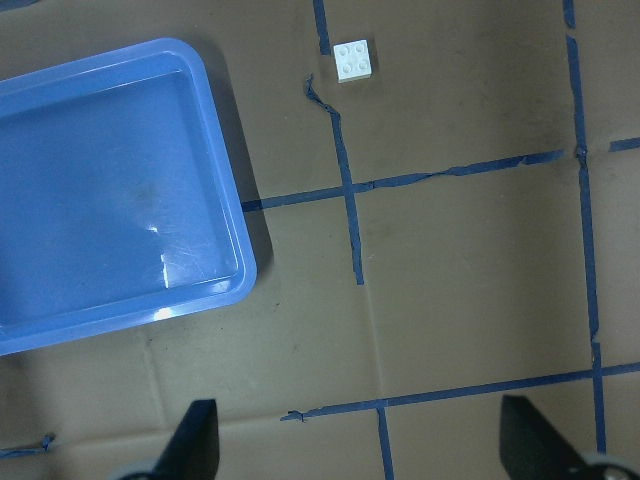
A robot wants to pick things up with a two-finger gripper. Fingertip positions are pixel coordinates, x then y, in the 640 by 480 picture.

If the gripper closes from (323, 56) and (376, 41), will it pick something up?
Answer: Yes

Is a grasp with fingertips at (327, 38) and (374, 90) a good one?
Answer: Yes

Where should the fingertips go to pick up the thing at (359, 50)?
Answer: [[325, 69], [379, 57]]

